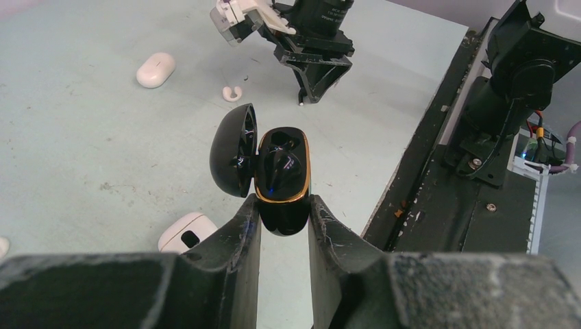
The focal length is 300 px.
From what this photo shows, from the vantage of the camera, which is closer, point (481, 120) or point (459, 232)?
point (459, 232)

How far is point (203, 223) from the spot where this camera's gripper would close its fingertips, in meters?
0.163

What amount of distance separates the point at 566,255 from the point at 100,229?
47.8cm

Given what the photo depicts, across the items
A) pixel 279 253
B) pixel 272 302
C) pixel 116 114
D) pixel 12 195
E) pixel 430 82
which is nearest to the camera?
pixel 272 302

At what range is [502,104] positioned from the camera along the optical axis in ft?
1.093

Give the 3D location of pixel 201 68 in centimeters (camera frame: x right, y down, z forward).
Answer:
(-14.1, -15.0, 45.3)

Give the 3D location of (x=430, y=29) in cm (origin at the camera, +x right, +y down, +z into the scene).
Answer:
(25.7, -25.4, 54.4)

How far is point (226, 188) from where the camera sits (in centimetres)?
11.1

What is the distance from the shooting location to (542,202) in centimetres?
33.3

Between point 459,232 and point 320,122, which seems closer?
point 459,232

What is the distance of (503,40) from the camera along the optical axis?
0.989 ft

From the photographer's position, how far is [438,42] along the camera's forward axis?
20.46 inches

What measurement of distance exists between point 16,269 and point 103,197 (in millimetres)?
338

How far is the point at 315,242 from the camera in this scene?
106 mm

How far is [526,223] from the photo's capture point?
315 mm

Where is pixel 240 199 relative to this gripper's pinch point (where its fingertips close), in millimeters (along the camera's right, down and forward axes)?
(-55, 20, 176)

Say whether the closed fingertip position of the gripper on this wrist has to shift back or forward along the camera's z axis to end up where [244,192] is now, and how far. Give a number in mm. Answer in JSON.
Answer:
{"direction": "back", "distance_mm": 34}

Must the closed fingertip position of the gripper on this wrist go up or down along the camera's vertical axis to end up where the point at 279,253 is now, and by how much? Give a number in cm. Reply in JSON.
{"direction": "down", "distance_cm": 7.0}

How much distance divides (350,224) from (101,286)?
0.974ft

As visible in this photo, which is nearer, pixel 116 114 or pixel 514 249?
pixel 514 249

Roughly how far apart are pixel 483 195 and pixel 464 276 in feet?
1.181

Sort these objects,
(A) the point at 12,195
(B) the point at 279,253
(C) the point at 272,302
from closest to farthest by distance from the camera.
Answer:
(C) the point at 272,302
(B) the point at 279,253
(A) the point at 12,195

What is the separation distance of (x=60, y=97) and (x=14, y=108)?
55 millimetres

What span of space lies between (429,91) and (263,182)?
0.411 metres

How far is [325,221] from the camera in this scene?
107 millimetres

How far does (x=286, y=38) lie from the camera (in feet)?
1.000

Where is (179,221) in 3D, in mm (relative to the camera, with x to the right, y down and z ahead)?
(-110, 55, 286)
